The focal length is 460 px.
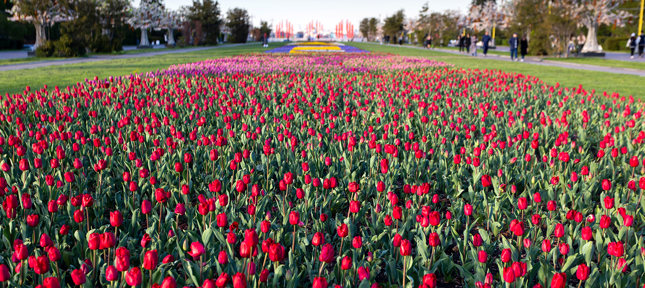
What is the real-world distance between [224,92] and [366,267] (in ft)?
18.1

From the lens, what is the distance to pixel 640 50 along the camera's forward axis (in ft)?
93.1

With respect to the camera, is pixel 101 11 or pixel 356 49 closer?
pixel 101 11

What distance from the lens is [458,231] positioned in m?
3.10

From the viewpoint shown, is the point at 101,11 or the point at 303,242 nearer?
the point at 303,242

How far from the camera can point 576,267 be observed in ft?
7.54

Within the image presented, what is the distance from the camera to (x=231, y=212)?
2816 millimetres

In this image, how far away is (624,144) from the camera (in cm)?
466

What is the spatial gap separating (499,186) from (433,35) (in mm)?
55817

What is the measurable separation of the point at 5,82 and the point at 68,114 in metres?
6.91

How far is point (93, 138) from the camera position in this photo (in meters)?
4.62

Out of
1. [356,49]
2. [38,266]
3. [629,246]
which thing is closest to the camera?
[38,266]

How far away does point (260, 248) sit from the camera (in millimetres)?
2434

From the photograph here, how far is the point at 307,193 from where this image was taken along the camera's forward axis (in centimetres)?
318

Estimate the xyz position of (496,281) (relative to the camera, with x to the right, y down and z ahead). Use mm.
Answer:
(906, 720, 2375)

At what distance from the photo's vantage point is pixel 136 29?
59.6 metres

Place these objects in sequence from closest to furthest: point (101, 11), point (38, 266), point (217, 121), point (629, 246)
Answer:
1. point (38, 266)
2. point (629, 246)
3. point (217, 121)
4. point (101, 11)

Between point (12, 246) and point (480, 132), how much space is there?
4833mm

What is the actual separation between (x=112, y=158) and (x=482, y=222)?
3.01m

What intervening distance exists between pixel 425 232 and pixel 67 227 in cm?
198

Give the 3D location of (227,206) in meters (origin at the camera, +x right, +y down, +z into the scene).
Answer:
(-0.63, 0.42, 3.03)

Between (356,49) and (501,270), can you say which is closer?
(501,270)

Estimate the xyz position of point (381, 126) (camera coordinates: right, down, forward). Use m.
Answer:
(0.70, -0.21, 5.47)
